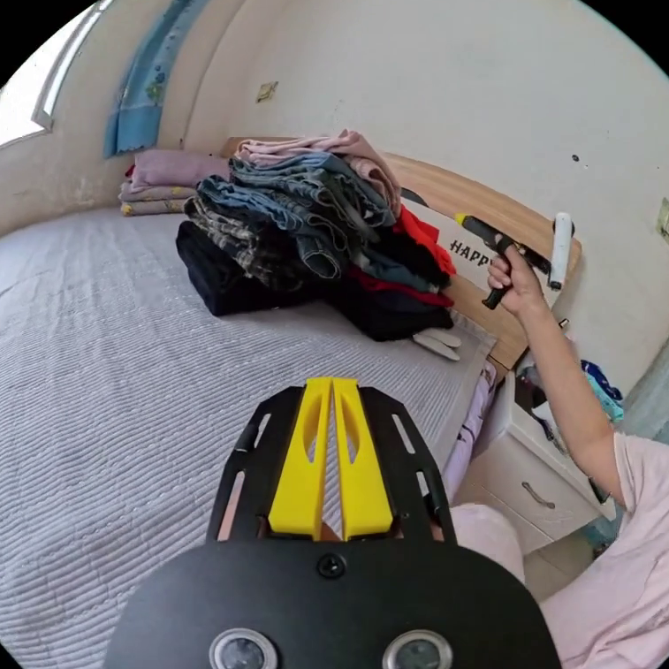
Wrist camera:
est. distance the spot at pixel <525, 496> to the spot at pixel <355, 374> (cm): 62.3
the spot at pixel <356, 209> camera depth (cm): 50.8
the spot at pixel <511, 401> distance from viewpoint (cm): 56.1
